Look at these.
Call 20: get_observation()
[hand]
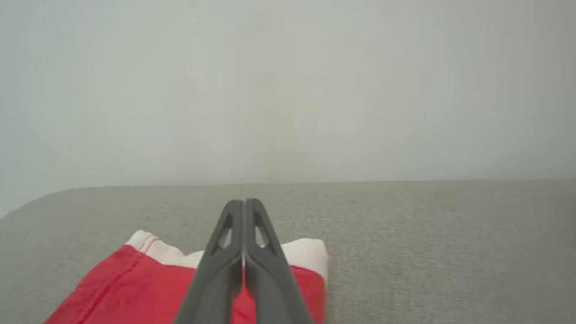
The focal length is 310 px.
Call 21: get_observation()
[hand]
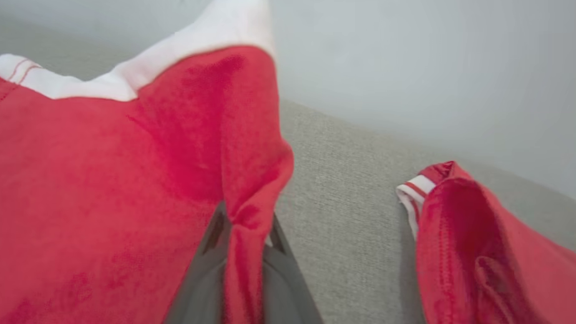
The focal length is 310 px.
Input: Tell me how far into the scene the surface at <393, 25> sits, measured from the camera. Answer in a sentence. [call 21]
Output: I'd say 13.3 inches.
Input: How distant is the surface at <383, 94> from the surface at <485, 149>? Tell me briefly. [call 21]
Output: Roughly 6.5 inches.
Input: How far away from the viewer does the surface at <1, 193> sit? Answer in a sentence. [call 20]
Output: I'd say 32.0 inches.
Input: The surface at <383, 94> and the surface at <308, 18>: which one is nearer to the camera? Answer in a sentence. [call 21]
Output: That's the surface at <308, 18>.
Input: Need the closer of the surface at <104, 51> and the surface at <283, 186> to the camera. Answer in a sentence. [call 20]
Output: The surface at <283, 186> sits closer.
